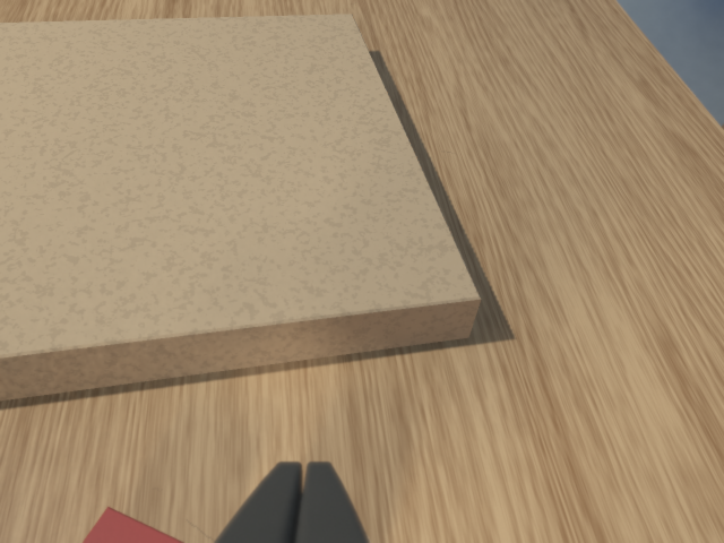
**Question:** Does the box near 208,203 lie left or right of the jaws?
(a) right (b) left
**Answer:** b

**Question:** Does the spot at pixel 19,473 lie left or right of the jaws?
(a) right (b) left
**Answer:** b

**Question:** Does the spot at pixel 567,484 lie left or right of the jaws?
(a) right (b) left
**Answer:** a

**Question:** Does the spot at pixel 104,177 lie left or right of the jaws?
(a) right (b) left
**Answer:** b

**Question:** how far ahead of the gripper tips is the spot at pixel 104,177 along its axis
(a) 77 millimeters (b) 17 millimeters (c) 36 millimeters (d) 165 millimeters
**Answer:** d

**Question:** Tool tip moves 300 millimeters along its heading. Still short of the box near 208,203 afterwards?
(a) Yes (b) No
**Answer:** b

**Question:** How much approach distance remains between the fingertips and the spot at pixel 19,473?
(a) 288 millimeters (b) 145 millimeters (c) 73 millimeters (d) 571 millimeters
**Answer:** c

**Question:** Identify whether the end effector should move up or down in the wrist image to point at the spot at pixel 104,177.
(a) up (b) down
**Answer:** a

